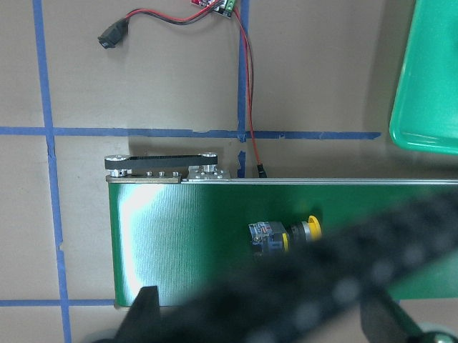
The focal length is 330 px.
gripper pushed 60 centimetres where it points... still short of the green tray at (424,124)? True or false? False
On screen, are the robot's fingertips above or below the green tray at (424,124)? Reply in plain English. In the photo, the robot's fingertips are below the green tray at (424,124).
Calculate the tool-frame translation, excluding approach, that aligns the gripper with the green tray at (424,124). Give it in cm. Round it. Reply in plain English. Translate 24 centimetres to the right and 9 centimetres up.
